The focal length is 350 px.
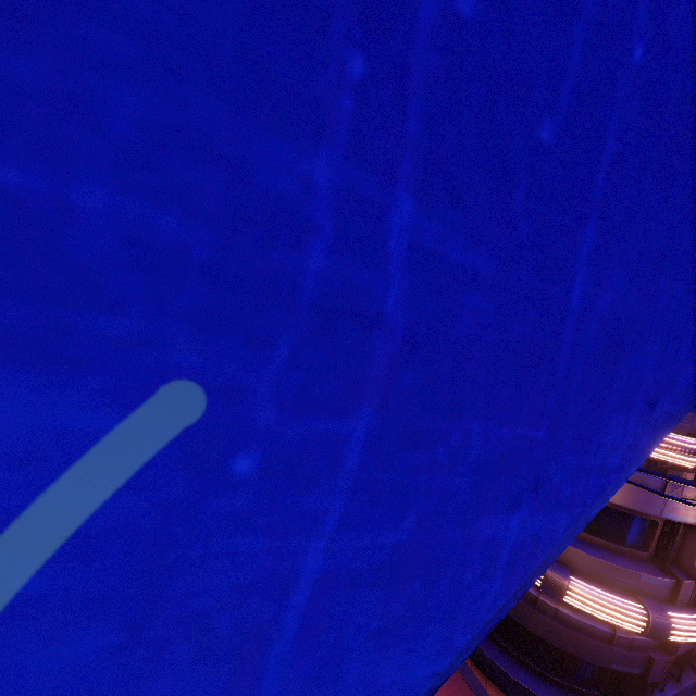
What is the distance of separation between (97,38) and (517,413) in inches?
41.7

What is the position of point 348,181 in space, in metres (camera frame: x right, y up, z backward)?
(0.00, 0.29, -0.61)

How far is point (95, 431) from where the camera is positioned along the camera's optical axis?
522 millimetres

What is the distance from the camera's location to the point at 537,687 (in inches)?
421

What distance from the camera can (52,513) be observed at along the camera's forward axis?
52 cm

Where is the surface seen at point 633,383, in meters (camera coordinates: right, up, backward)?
(0.92, -0.11, -1.12)

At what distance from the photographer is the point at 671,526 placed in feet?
33.3

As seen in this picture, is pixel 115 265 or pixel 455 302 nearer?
pixel 115 265

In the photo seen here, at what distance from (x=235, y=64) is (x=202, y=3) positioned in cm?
8

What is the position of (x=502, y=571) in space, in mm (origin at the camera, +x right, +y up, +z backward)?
(452, -652, -1016)

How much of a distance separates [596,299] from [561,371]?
22cm

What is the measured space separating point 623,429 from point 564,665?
14926mm

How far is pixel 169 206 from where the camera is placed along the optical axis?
51cm

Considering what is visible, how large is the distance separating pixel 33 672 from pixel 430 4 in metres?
1.29

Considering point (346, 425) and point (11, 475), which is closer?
point (11, 475)

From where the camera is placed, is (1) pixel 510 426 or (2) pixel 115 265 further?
(1) pixel 510 426

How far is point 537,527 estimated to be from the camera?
105 cm

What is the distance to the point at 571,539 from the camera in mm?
1140

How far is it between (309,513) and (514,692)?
15412mm

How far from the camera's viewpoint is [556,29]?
28.9 inches

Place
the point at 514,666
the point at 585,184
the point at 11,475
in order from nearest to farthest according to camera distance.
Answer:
1. the point at 11,475
2. the point at 585,184
3. the point at 514,666

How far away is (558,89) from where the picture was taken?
766 mm

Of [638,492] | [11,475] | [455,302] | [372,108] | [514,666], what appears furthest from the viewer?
[514,666]
